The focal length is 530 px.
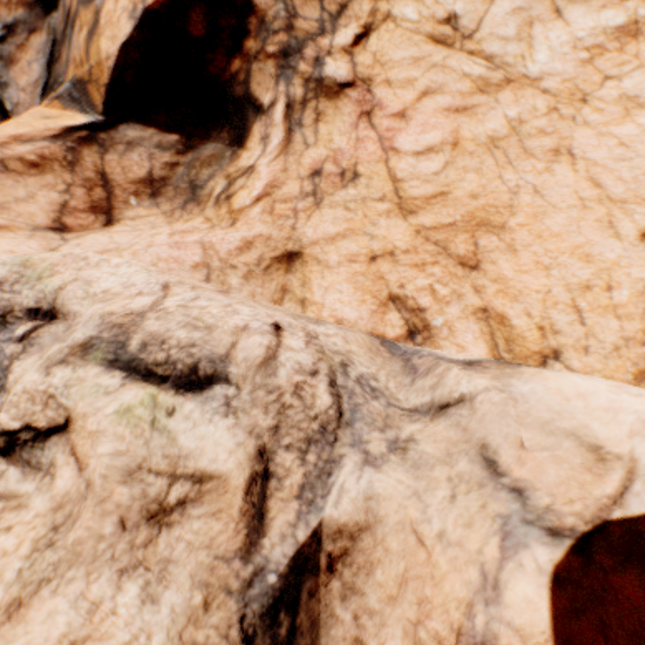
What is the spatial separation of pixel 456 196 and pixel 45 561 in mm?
8624

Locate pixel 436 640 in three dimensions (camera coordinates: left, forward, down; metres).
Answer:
(-0.56, 2.49, 1.54)

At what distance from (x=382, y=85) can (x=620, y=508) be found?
10584 mm

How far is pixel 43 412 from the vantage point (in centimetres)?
437

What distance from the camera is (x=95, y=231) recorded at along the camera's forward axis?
10090 mm

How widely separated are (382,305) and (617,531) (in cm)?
655

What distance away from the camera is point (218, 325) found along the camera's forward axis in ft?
13.3

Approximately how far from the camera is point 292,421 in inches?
142

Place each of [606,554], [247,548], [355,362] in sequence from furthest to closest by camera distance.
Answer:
[355,362] → [247,548] → [606,554]

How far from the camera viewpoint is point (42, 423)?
433 cm

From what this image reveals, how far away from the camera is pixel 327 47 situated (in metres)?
11.8

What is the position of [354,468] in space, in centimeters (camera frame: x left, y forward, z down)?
(-21, 344, 96)

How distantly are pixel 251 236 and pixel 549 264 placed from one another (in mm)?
5247

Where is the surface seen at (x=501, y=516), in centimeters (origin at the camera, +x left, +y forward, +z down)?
(-90, 258, 97)

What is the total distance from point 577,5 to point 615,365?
358 inches

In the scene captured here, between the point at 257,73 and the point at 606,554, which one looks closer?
the point at 606,554

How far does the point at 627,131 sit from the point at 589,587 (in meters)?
10.6

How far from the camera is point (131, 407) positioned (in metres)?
3.81

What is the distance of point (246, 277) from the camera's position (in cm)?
917

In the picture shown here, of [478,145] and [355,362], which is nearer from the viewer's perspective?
[355,362]

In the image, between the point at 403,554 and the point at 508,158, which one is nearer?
the point at 403,554

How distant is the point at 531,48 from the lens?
11884 millimetres

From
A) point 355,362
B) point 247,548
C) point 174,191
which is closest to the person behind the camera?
point 247,548
